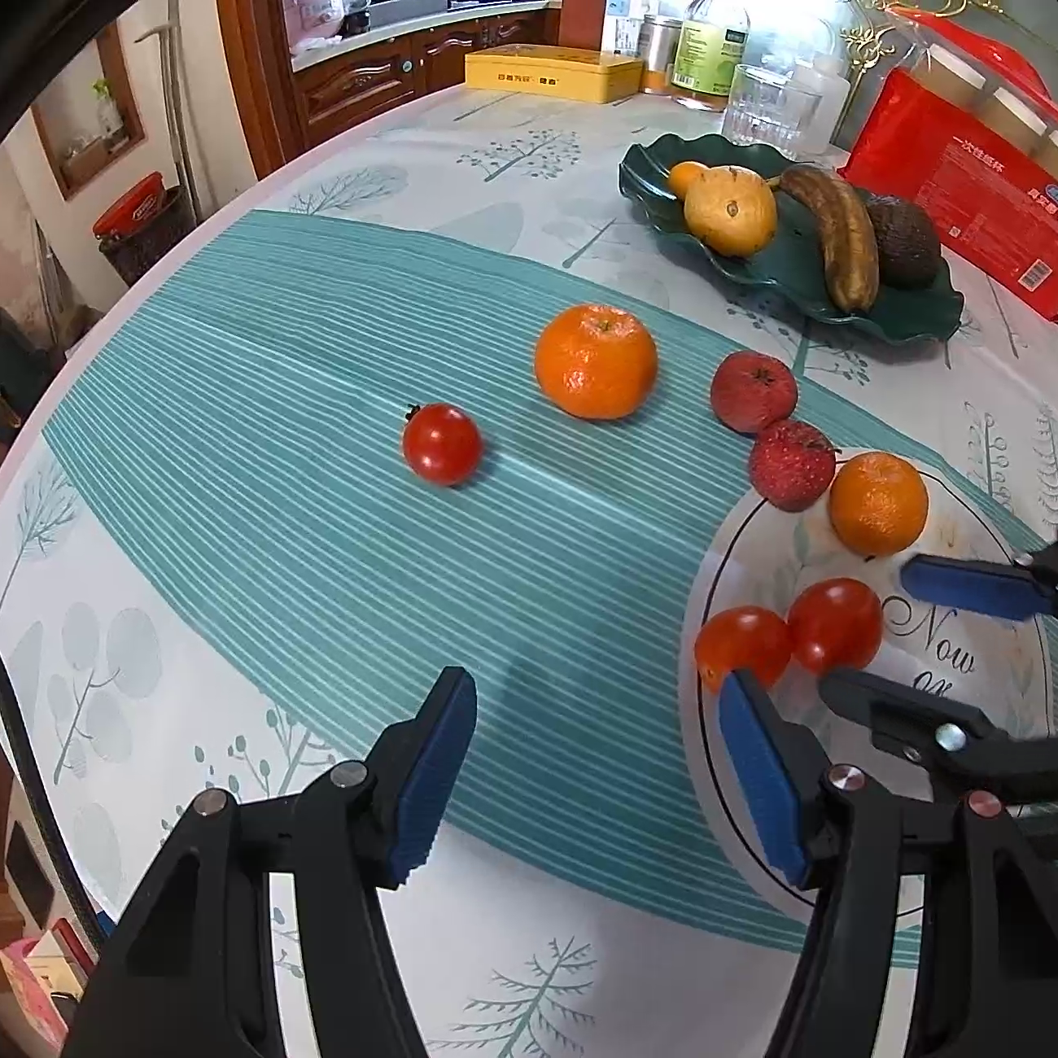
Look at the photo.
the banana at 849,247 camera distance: 21.1 centimetres
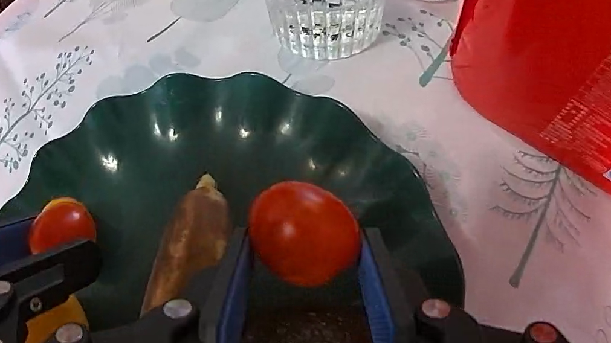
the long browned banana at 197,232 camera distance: 12.2 centimetres
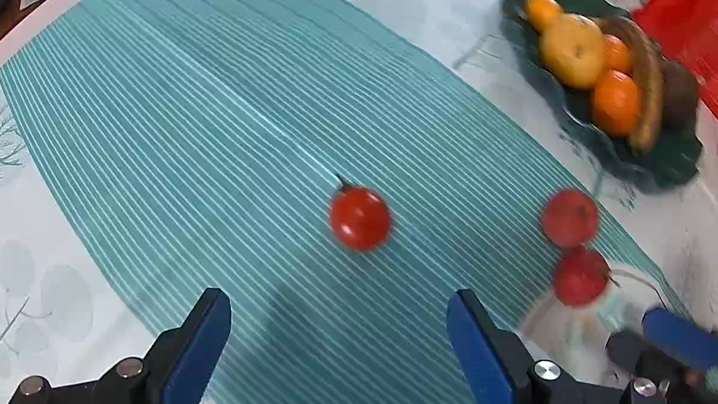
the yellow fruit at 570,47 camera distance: 19.5 centimetres
